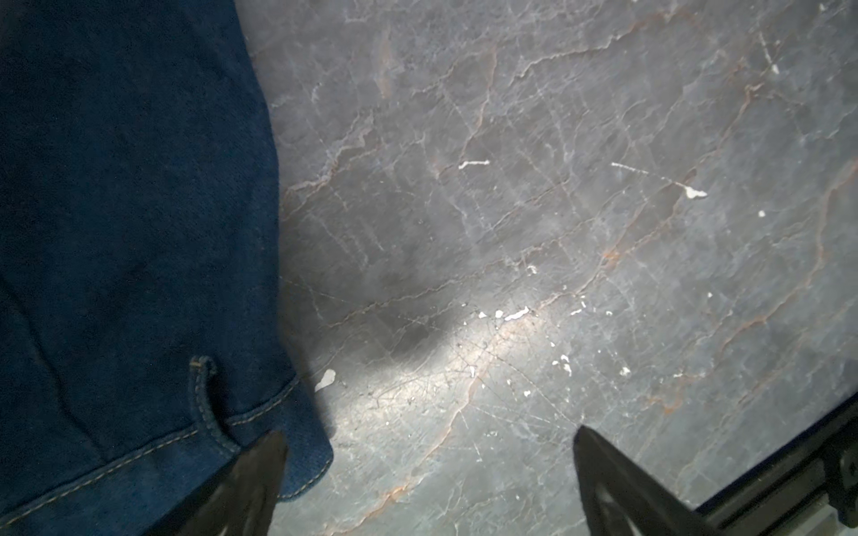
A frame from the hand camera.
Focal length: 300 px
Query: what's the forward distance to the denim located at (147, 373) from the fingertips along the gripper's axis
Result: Approx. 2.2 cm.
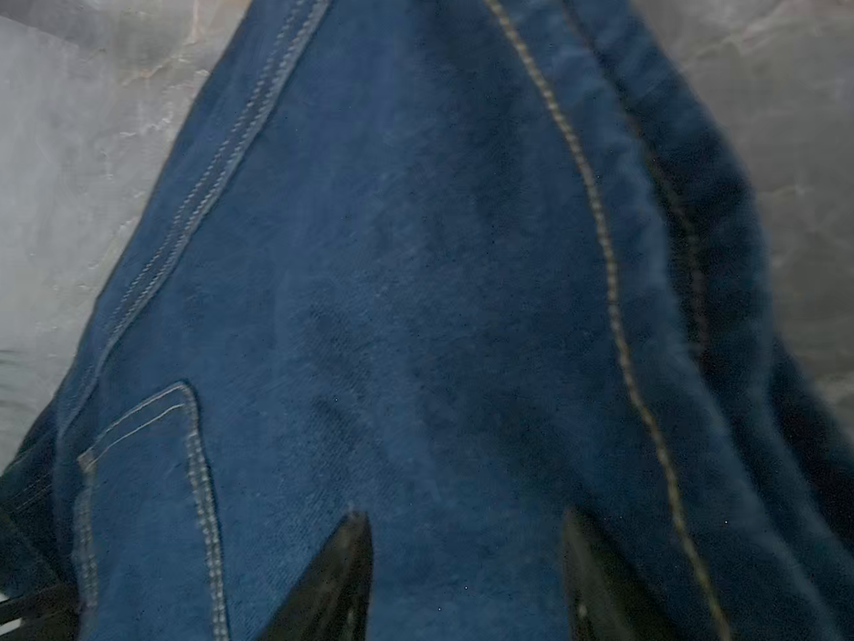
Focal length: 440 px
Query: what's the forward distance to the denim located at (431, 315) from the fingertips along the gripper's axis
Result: Approx. 3.8 cm.
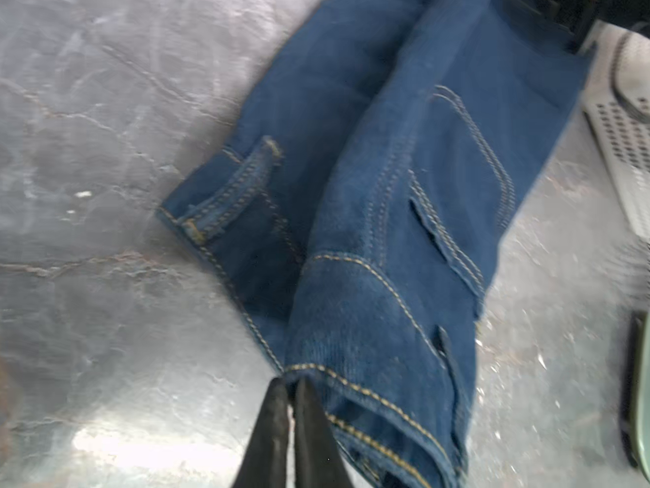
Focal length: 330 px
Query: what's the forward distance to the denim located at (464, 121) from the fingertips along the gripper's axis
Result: Approx. 18.9 cm.
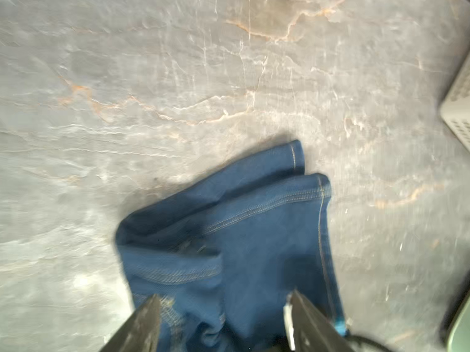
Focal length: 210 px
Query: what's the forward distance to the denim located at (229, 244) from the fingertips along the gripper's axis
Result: Approx. 13.6 cm.
